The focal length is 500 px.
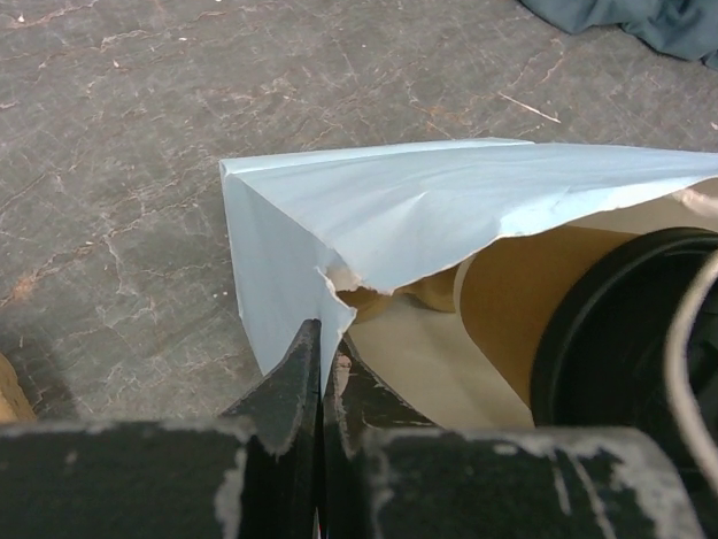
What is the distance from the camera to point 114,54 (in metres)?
0.39

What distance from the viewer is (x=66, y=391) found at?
31.2cm

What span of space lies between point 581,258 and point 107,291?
303mm

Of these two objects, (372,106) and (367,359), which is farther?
(372,106)

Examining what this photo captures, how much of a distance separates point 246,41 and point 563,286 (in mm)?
371

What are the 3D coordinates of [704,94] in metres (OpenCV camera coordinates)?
(0.385, -0.195, 0.573)

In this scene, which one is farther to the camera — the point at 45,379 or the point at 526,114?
the point at 526,114

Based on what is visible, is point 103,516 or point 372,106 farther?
point 372,106

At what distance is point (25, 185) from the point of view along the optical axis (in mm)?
340

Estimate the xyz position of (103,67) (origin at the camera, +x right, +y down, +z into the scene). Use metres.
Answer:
(-0.203, -0.161, 0.381)

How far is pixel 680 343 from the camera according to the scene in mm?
130

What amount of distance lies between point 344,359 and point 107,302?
282 millimetres

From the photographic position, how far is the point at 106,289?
0.34 meters

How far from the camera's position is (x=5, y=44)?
1.192ft

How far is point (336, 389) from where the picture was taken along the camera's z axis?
0.09 metres

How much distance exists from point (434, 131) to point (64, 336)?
1.119 ft

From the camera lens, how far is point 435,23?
0.49 m
